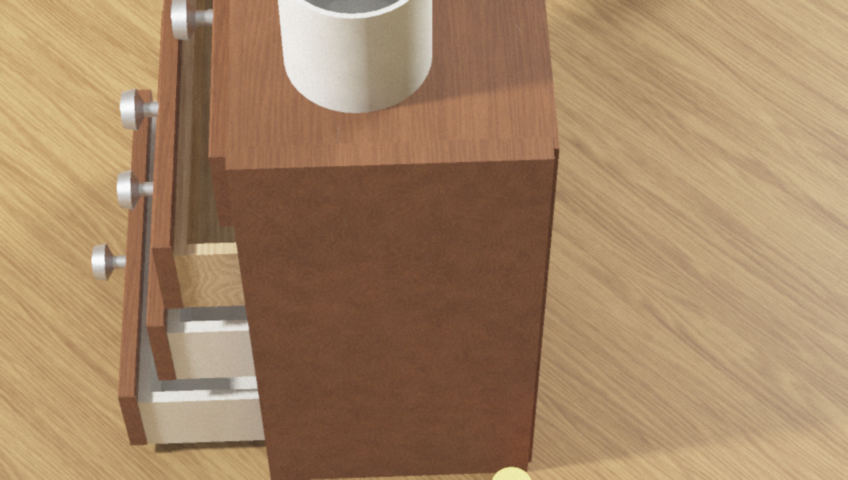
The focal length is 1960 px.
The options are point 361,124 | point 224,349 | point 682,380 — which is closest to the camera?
point 361,124

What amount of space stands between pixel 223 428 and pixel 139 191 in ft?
0.580

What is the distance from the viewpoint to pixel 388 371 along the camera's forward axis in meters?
1.272

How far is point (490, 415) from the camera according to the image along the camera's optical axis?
1.326 m

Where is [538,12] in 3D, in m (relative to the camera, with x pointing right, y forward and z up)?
(0.067, 1.149, 0.134)

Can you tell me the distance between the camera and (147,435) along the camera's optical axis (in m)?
1.382

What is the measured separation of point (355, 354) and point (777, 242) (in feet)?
1.351

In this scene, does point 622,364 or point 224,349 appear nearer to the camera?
point 224,349

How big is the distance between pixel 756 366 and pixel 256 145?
0.509 m

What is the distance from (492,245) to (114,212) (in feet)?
1.525

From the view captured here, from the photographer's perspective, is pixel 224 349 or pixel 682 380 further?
pixel 682 380

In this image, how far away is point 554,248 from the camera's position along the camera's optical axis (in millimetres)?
1504

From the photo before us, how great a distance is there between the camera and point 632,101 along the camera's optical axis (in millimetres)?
1585

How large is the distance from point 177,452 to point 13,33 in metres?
0.426

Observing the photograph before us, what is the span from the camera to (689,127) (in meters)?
1.570

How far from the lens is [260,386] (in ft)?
4.205

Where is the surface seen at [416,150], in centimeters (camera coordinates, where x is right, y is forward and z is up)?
(-0.4, 109.1, 5.0)

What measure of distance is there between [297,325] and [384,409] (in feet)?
0.400

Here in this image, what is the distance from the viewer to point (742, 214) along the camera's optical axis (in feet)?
4.993

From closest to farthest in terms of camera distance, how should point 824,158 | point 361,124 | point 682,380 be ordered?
point 361,124 < point 682,380 < point 824,158

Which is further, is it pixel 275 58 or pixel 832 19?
pixel 832 19

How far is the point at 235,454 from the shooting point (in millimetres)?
1405

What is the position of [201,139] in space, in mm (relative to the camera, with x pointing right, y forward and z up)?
(-150, 1317, 68)
